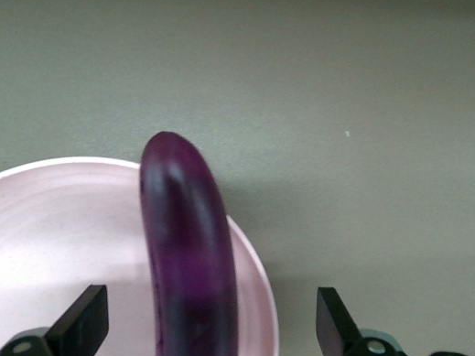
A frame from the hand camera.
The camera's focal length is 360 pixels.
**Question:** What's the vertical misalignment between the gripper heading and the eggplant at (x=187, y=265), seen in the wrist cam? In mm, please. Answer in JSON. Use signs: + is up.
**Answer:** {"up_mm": 18}

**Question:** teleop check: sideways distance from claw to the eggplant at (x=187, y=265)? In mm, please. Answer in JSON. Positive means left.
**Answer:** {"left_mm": 10}

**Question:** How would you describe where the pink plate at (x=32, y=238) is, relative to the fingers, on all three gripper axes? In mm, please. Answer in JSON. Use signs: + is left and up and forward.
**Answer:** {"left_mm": 96, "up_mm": 19, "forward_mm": 21}

